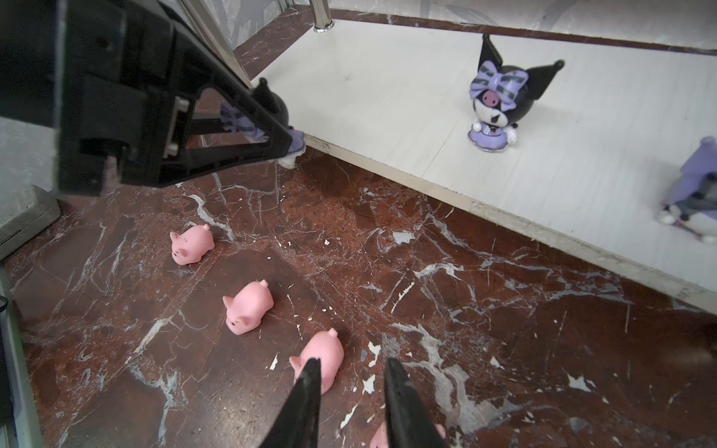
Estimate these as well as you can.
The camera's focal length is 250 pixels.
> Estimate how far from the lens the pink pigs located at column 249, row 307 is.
8.8 inches
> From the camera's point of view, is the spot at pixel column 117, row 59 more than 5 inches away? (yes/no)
No
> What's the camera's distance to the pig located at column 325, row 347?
7.6 inches
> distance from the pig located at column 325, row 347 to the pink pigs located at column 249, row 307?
3.1 inches
